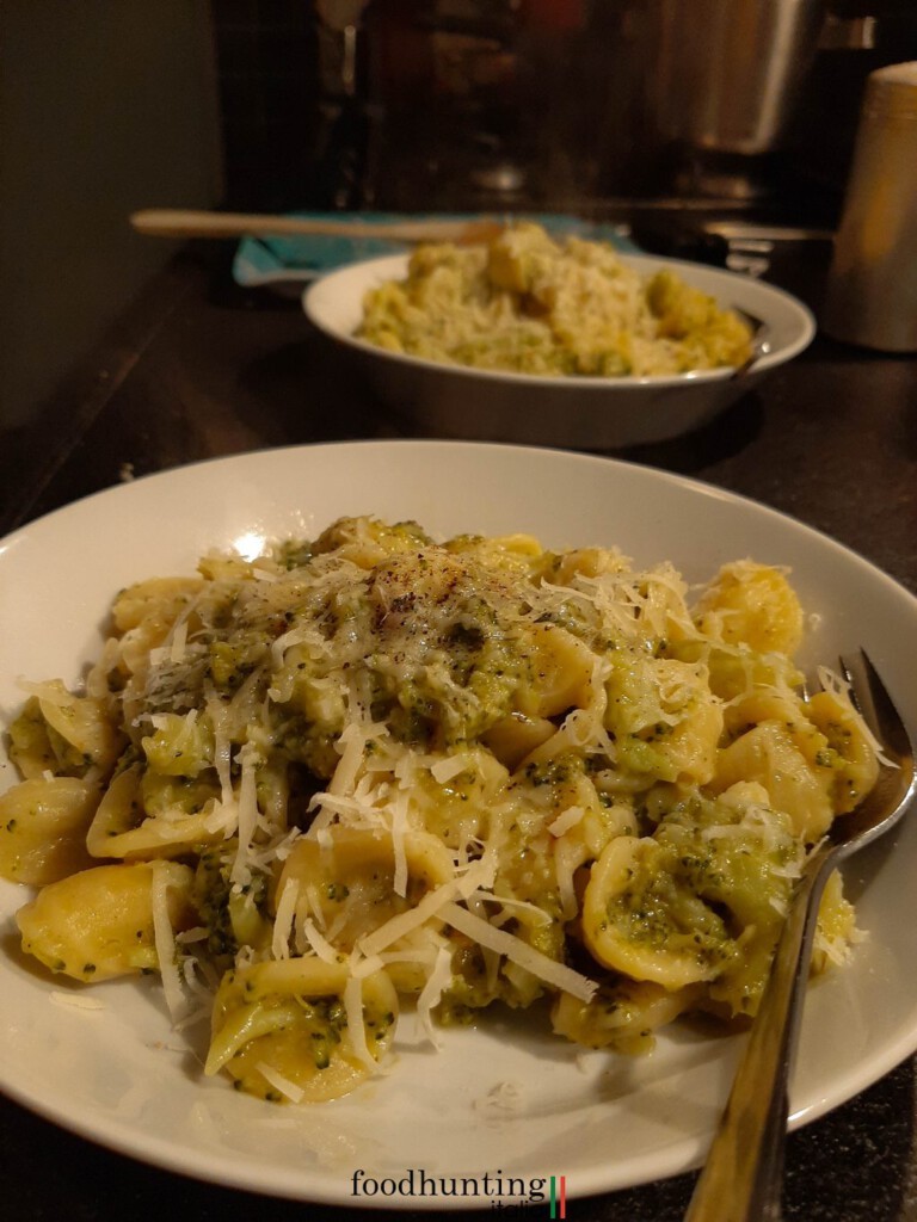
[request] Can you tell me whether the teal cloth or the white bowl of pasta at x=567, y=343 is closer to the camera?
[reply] the white bowl of pasta
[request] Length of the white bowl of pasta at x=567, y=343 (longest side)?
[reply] 24.1 cm
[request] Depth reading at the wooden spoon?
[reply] 84.8 cm
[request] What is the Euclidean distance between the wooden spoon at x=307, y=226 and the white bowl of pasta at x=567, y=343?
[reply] 20.8 cm
